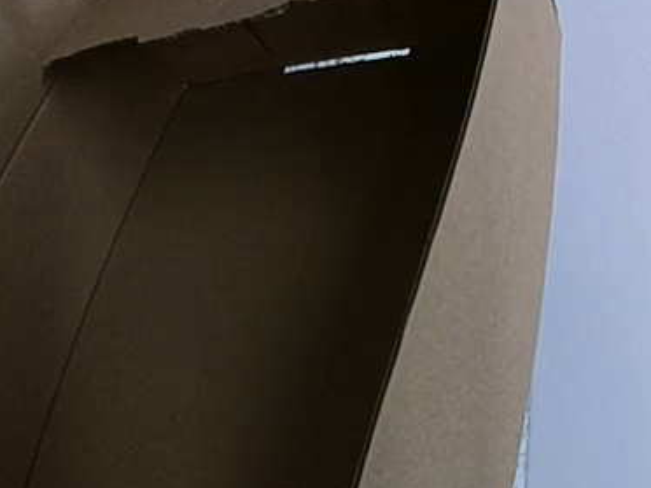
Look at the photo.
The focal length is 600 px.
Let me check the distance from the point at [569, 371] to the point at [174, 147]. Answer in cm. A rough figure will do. 58
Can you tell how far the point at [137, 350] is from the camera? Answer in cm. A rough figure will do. 21
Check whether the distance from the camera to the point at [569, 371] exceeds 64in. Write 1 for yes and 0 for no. 0
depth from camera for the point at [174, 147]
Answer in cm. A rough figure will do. 25
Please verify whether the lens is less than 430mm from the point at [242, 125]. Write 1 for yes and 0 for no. 1
